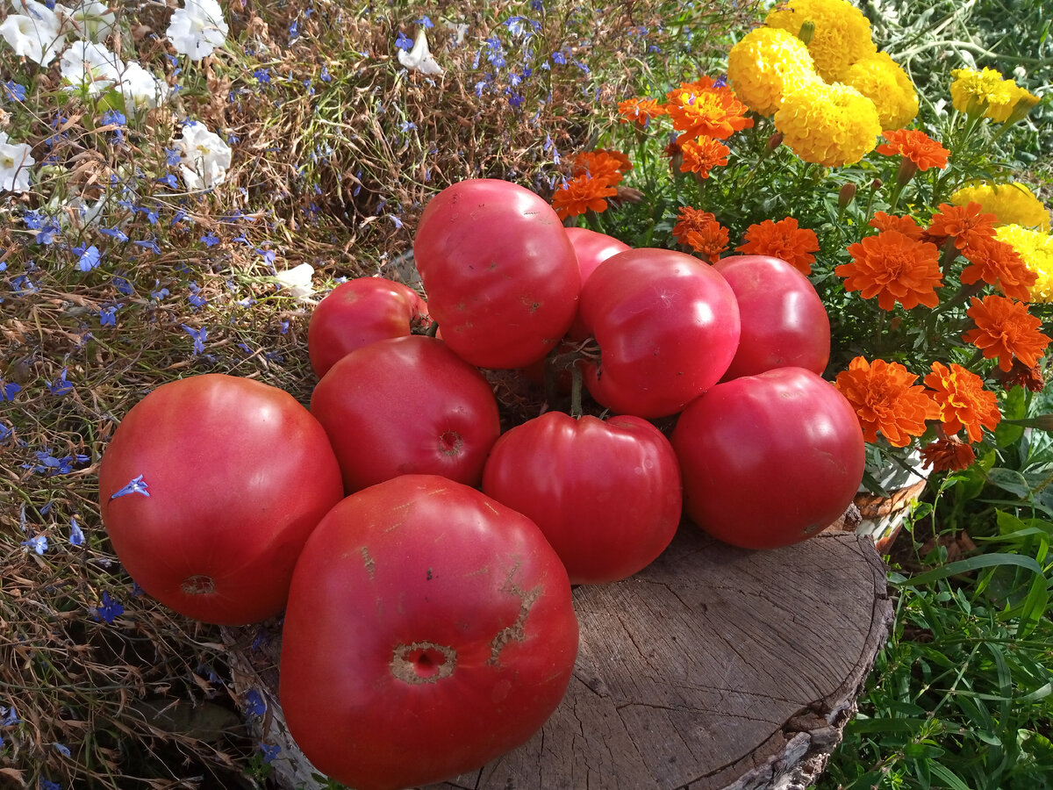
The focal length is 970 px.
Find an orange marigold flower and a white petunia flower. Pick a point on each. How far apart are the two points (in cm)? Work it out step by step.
Orange marigold flower: at (893, 269), depth ~ 50.4 cm
White petunia flower: at (202, 157), depth ~ 54.6 cm
Difference in the image plane ~ 37.8 cm
Depth difference = 54.6 - 50.4 = 4.2 cm
Straight-line distance = sqrt(difference in the image plane**2 + depth difference**2) = sqrt(37.8**2 + 4.2**2) = 38.0 cm
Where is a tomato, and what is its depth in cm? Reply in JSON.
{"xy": [217, 494], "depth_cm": 38.8}
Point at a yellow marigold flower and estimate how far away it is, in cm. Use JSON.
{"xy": [827, 123], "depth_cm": 56.7}
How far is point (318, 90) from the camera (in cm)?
65.2
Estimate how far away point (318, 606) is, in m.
0.37
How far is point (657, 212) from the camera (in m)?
0.69
